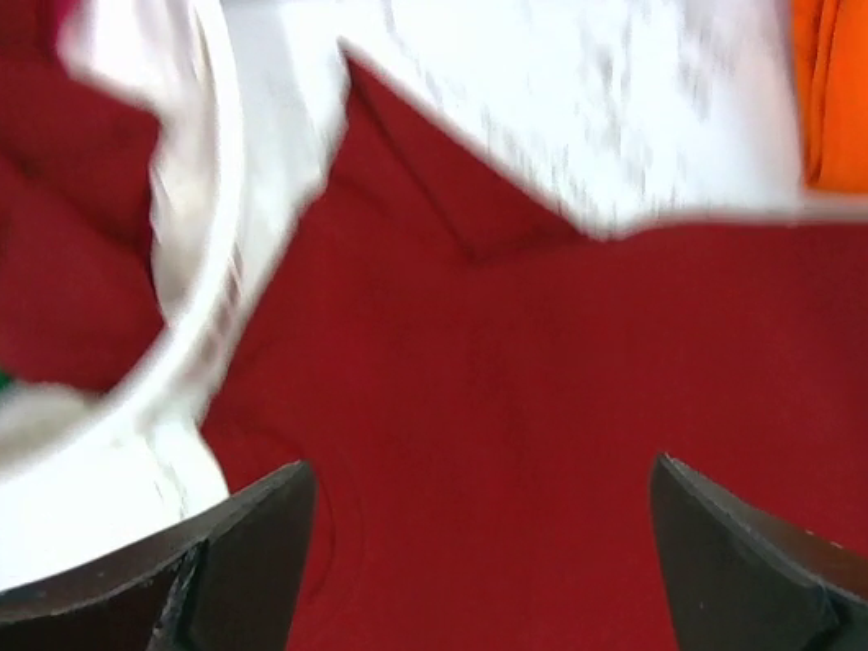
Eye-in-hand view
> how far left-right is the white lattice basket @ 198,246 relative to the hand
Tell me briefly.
14.2 cm to the left, approximately.
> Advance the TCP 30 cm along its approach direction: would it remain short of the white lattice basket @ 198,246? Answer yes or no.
no
